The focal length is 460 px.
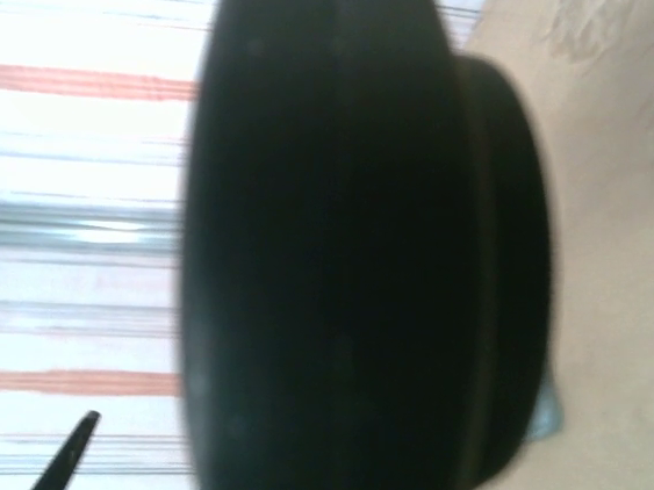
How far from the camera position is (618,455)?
0.841 ft

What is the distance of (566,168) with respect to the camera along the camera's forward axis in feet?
1.035

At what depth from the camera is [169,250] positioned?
777 mm

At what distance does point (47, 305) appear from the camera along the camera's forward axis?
0.711 m

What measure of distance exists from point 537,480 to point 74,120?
2.092ft

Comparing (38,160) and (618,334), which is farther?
(38,160)

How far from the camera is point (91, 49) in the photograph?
0.498m

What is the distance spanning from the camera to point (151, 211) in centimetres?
76.3

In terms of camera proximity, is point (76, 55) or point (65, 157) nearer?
point (76, 55)

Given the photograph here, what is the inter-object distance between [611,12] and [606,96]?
0.168ft

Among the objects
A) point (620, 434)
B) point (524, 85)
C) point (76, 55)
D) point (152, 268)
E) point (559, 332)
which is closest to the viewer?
point (620, 434)

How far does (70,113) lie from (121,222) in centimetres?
23.2

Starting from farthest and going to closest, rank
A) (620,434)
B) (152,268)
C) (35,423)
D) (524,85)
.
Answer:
1. (152,268)
2. (35,423)
3. (524,85)
4. (620,434)

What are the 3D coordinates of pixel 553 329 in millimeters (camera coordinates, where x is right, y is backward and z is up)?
(158, -320, -59)

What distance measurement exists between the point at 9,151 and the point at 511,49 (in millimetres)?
655

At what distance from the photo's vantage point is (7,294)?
0.712 meters

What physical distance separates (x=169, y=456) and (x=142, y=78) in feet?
1.636

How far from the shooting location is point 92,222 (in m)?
0.761

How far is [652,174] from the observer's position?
243 millimetres

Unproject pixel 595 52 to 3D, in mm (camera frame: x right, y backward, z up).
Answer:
(171, -290, 122)

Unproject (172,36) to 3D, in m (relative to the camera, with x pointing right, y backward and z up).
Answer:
(-0.167, -0.487, 0.225)

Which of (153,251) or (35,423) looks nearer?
(35,423)

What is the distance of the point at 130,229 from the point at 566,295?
2.226 ft
